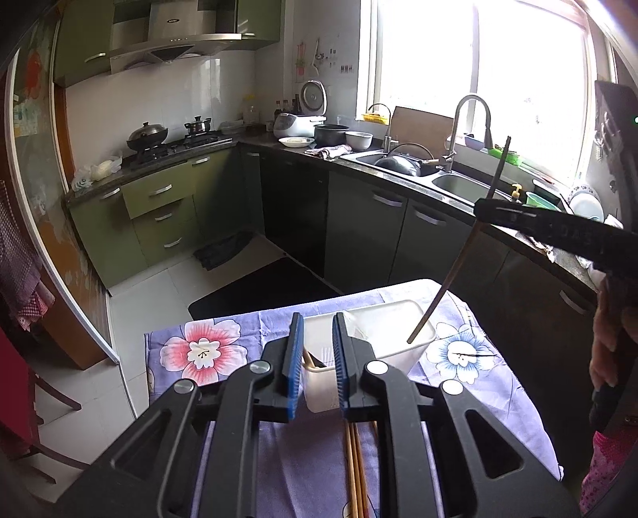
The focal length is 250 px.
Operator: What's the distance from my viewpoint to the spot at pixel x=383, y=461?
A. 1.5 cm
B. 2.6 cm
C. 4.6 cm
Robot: C. 4.6 cm
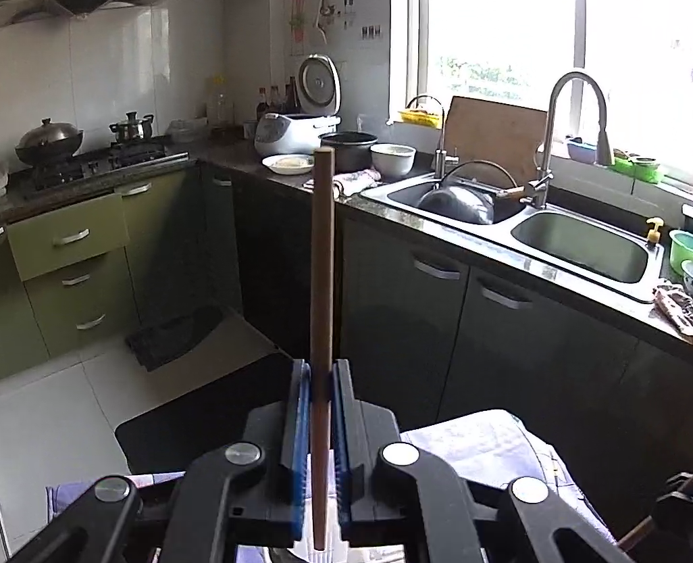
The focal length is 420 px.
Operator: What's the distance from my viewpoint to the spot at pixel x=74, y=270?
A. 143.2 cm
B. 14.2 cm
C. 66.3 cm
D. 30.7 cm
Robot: A. 143.2 cm
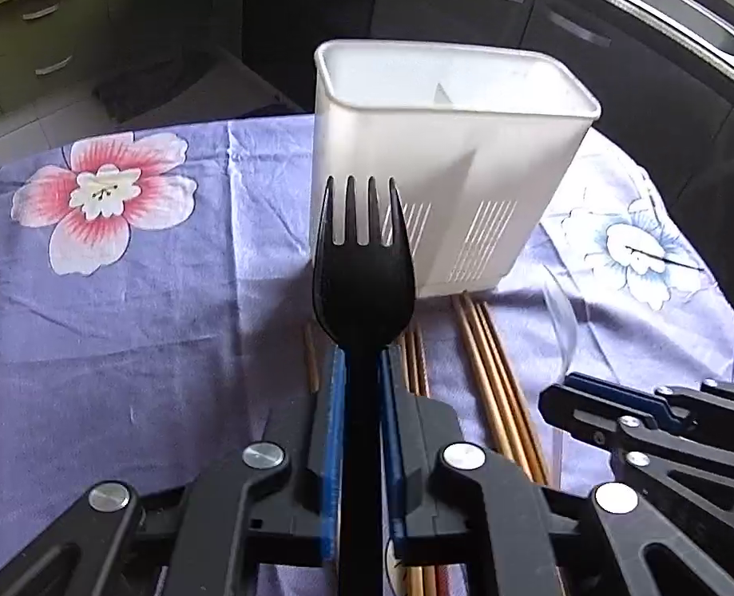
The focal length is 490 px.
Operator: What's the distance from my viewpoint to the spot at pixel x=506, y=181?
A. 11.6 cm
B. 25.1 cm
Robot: B. 25.1 cm
